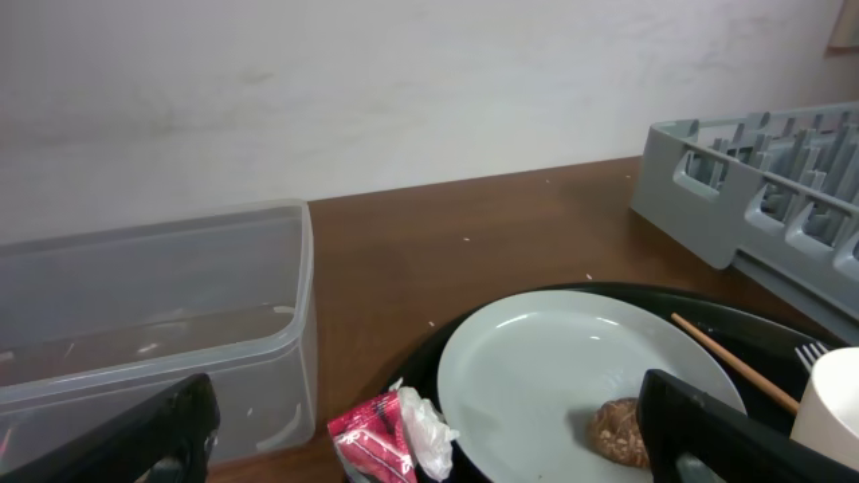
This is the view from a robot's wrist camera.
> Camera's-eye view: which sideways move, left or right, would carry the gripper clear of the cup?
left
> With the camera looking straight north, which compass direction, east or west, leads from the cup toward the white tissue wad?
west
